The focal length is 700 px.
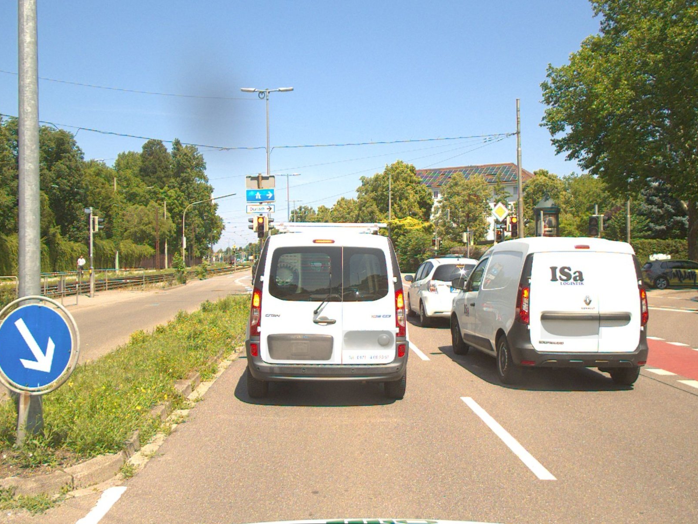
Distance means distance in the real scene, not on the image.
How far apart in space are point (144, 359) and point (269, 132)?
23017 mm

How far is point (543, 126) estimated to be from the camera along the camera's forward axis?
44.0 metres

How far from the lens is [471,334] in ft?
35.0

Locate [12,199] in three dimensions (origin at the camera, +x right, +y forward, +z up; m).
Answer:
(-26.62, 55.54, 4.71)

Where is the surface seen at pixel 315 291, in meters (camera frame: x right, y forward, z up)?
(-0.43, 8.96, -0.36)

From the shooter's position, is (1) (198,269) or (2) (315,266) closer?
(2) (315,266)

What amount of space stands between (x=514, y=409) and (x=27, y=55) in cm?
549

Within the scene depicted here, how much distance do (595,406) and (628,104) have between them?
116 ft

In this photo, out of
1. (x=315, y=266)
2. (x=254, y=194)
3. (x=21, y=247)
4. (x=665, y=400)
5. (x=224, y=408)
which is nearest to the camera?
(x=224, y=408)

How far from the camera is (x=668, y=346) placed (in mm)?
12702

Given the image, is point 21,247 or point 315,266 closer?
point 315,266

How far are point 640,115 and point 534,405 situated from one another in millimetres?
45716

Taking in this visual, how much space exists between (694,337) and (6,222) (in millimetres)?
52790

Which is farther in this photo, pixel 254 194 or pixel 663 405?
pixel 254 194

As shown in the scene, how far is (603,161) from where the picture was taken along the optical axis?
49547mm

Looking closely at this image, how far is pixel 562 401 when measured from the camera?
7728mm

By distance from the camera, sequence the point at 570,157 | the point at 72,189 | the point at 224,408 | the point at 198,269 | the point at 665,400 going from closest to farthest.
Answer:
the point at 224,408, the point at 665,400, the point at 570,157, the point at 198,269, the point at 72,189

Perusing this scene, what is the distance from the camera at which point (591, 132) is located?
44198mm

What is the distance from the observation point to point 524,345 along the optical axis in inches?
330

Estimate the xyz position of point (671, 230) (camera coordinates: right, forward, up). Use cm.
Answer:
(3226, 7077, 303)

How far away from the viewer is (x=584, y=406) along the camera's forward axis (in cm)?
746

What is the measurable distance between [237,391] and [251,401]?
646mm

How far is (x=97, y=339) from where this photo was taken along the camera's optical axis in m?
13.6
